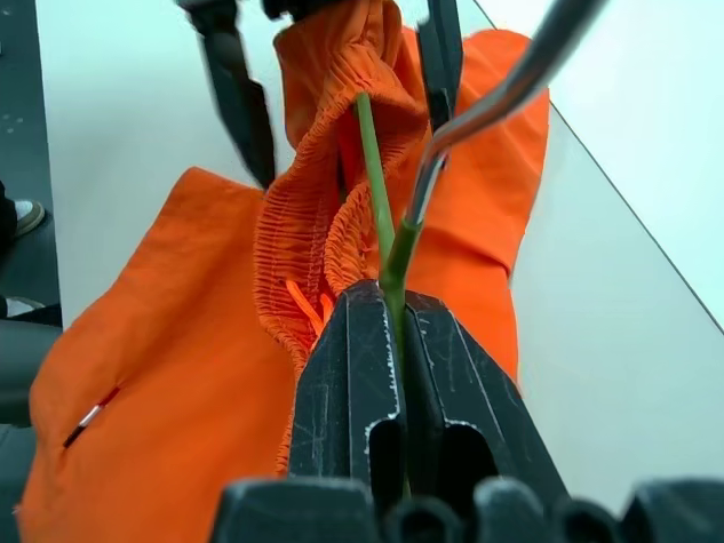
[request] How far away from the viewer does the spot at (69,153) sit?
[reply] Depth: 12.1 in.
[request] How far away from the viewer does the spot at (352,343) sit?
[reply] Depth: 2.7 in.
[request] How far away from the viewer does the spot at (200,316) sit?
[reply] Depth: 9.7 in.
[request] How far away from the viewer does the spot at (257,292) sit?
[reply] Depth: 6.4 in.
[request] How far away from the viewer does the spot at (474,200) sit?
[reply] Depth: 10.9 in.
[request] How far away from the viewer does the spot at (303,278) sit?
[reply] Depth: 6.3 in.
